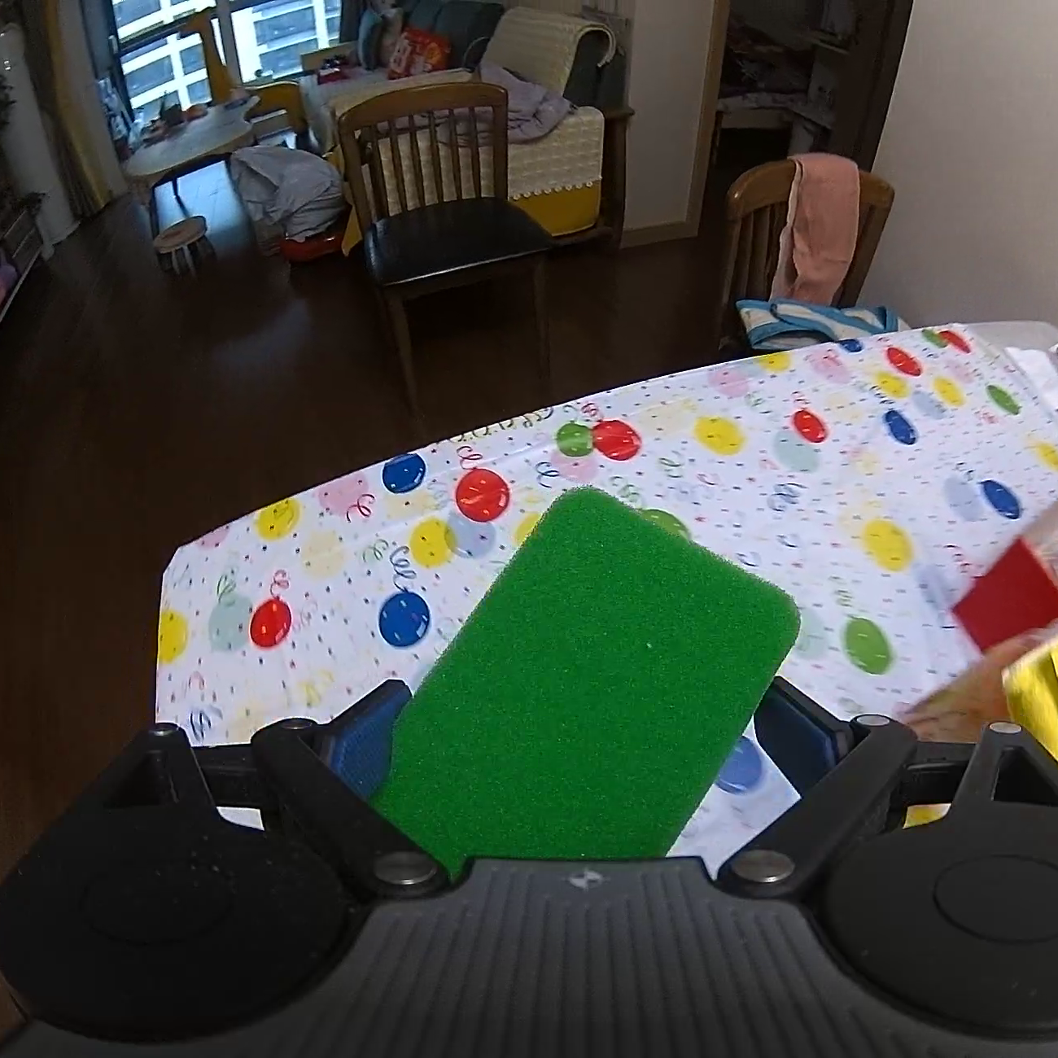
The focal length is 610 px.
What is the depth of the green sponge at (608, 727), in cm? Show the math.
True span ≈ 6.5 cm
Edge pixels: (459, 632), (706, 790)
Span in pixels = √((706 − 459)² + (790 − 632)²) = 293 px
Distance = focal length × true span ÷ span in pixels = 610 × 6.5 ÷ 293 = 13.5 cm
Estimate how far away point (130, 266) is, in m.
2.179
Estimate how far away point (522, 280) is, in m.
1.898
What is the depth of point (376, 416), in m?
1.546
